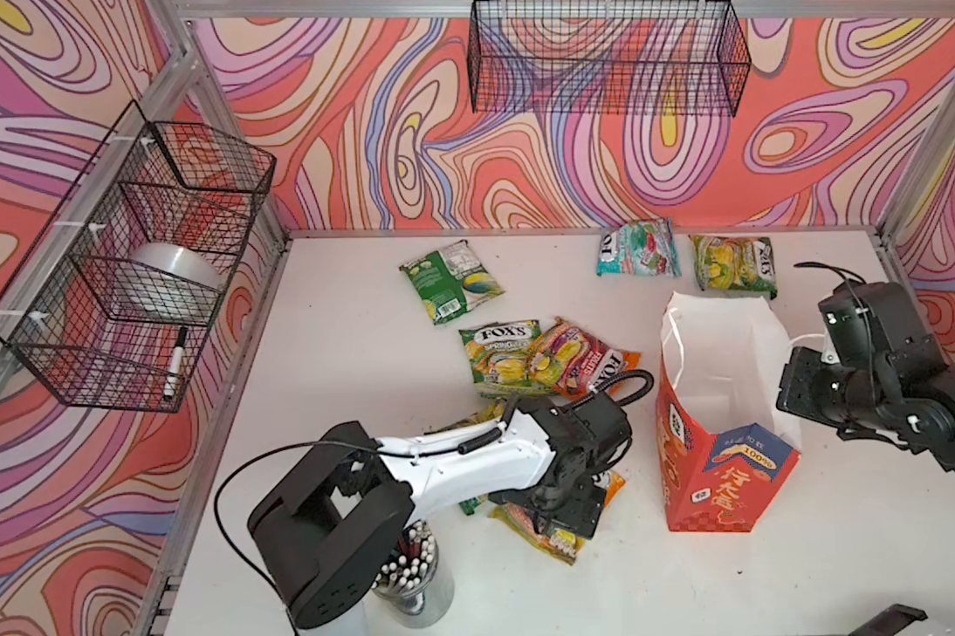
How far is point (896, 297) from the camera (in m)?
0.52
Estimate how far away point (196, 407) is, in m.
1.00
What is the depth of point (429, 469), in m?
0.50
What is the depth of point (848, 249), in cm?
123.0
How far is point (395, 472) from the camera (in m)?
0.48
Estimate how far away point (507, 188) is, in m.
1.21
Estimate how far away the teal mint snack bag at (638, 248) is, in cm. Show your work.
Real span ≈ 15.4 cm
Endpoints: (597, 248), (678, 248)
Span in pixels = 678 - 597 = 81 px
Focal length ≈ 640 px
Depth = focal length · real span / span in pixels = 640 · 15.4 / 81 = 121.7 cm
